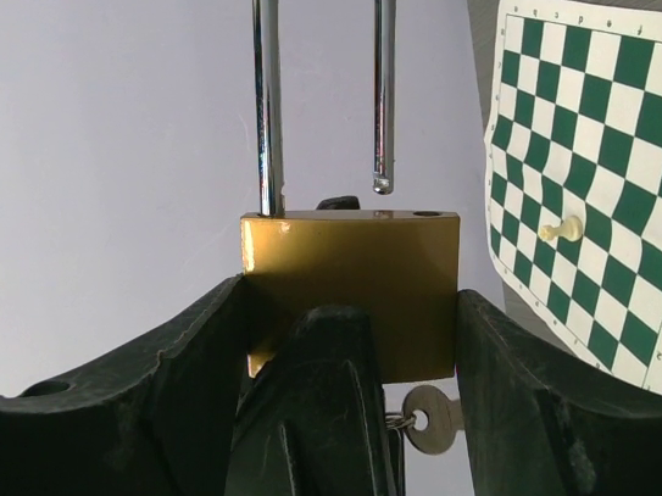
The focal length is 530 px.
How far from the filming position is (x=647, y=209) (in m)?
0.407

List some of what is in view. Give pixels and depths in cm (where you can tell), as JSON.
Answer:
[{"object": "small silver key", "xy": [432, 419]}, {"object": "small white pawn", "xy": [561, 229], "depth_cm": 50.3}, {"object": "brass padlock", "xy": [350, 262], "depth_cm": 13.5}]

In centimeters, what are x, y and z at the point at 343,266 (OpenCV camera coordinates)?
(0.3, 0.5, 13.6)

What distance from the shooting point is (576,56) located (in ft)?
1.521

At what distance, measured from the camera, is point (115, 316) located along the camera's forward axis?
0.668 meters

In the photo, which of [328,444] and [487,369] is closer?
[487,369]

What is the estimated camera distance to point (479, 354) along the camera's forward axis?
110 millimetres

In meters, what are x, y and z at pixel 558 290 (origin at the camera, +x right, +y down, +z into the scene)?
(0.245, 0.046, 0.551)

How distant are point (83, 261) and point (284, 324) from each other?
591mm

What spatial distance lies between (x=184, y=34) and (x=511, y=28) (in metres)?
0.394

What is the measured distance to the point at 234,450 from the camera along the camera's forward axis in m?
0.128

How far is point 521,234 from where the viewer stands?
0.609 metres

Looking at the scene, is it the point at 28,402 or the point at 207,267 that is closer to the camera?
the point at 28,402

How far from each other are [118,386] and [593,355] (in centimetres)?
53.0

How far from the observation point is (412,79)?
28.50 inches

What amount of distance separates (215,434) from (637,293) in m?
0.436

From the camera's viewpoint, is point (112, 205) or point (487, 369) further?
point (112, 205)

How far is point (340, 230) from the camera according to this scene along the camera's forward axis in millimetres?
133
